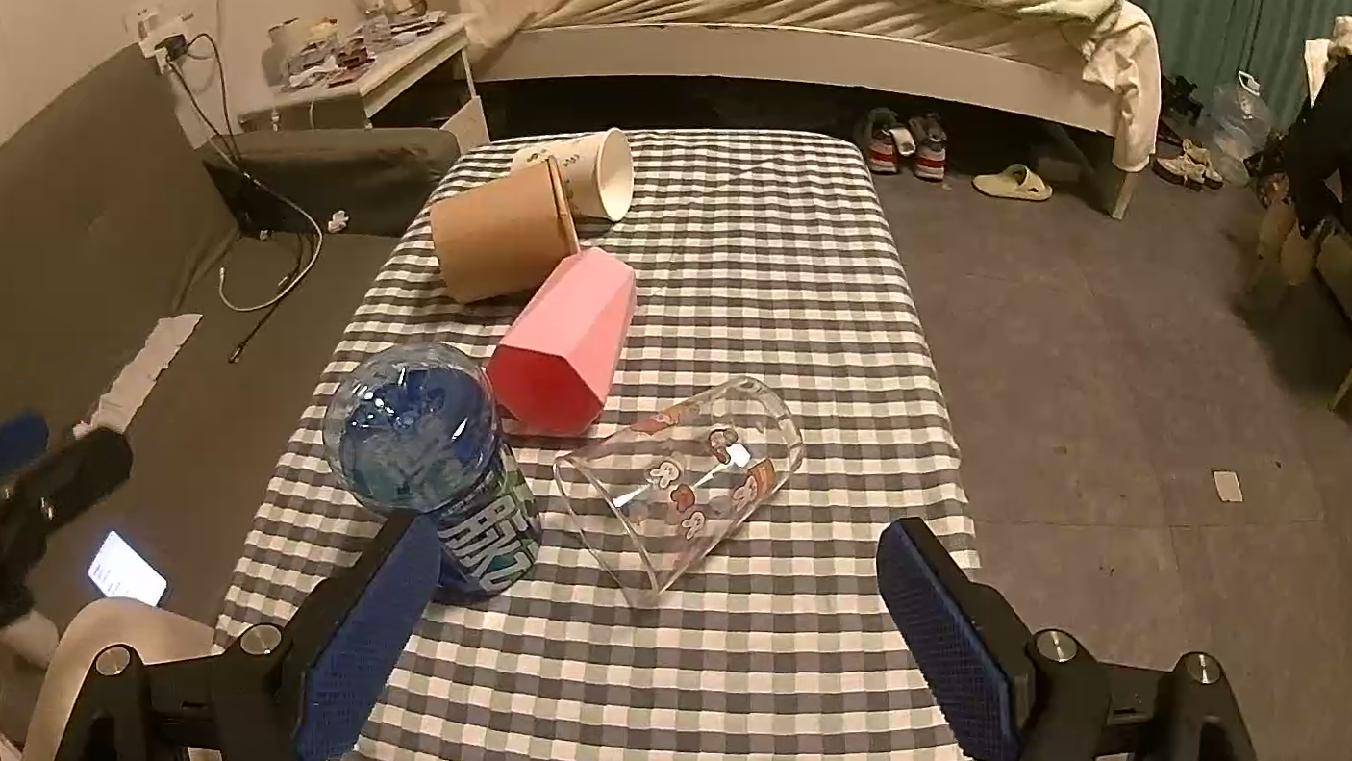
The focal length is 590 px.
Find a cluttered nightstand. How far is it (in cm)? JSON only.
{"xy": [401, 66], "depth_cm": 101.2}
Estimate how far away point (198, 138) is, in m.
0.85
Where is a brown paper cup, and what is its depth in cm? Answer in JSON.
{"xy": [503, 236], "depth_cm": 34.6}
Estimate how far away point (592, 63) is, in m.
1.34
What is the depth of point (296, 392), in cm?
62.6
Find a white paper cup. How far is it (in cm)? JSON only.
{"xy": [593, 162], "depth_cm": 40.5}
